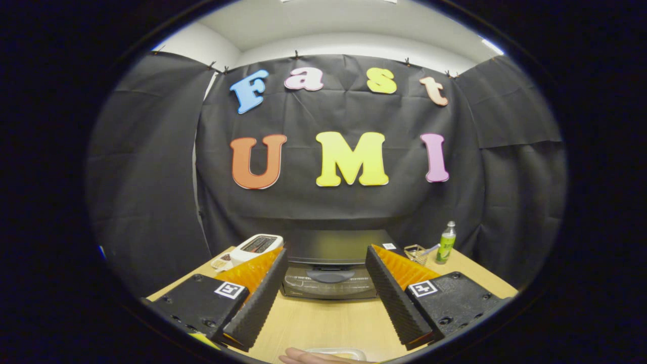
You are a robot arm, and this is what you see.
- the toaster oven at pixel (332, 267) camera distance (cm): 33.0
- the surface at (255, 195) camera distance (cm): 74.4
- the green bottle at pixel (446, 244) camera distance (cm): 47.2
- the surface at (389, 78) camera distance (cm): 80.7
